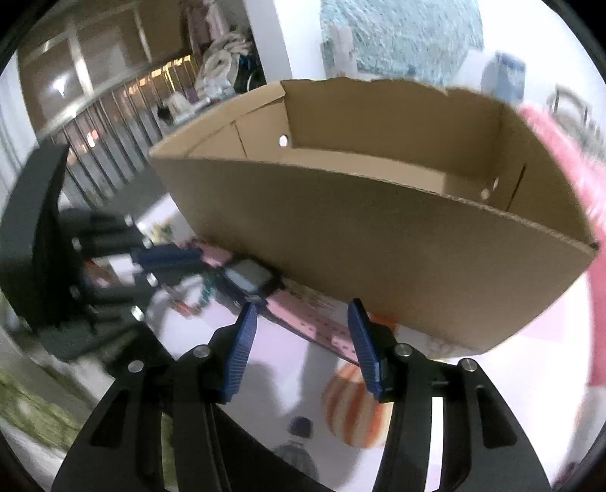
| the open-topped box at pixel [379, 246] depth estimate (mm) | 96 |
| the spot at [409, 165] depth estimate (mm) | 255 |
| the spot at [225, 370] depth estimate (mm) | 68 |
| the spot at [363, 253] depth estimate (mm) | 105 |
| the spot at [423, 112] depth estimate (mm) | 203 |
